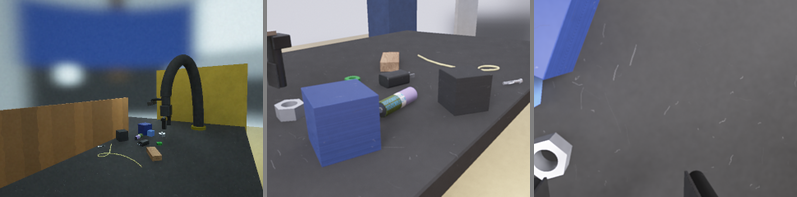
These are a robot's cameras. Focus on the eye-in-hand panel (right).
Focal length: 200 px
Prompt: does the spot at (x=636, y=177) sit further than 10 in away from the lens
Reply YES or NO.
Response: NO.

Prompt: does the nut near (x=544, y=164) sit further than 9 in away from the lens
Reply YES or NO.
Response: NO.

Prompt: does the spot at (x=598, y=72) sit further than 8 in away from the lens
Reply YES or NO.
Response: NO.

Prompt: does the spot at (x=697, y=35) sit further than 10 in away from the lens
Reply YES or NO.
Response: NO.

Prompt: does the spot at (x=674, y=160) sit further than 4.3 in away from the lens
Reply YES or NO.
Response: YES.

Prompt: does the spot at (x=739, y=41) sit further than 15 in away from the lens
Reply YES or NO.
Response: NO.

